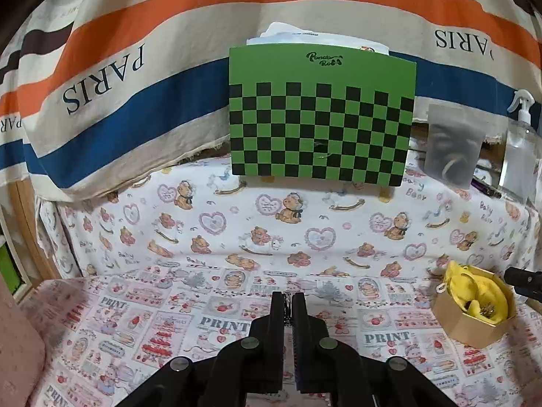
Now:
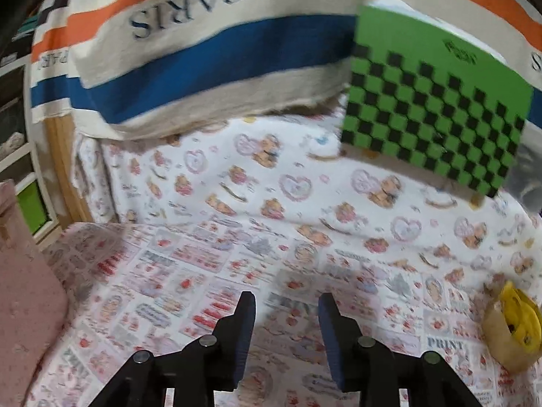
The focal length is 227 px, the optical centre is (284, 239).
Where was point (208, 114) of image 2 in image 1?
[134, 172]
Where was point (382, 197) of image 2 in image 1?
[288, 214]
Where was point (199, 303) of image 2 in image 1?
[146, 334]
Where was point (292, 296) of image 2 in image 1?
[222, 317]
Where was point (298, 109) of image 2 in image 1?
[207, 152]
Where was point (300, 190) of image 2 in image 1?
[217, 224]
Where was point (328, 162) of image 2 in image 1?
[234, 194]
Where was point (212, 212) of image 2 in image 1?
[155, 257]
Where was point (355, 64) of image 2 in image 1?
[231, 104]
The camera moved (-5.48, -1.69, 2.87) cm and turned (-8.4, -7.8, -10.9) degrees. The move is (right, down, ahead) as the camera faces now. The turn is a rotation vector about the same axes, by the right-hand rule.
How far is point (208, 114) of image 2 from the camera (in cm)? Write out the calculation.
In image 1: (134, 172)
Lens distortion: too large to triangulate
Depth by eye ≈ 21.3 cm
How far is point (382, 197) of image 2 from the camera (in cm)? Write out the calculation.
In image 1: (288, 214)
Lens distortion: too large to triangulate
Depth by eye ≈ 21.8 cm
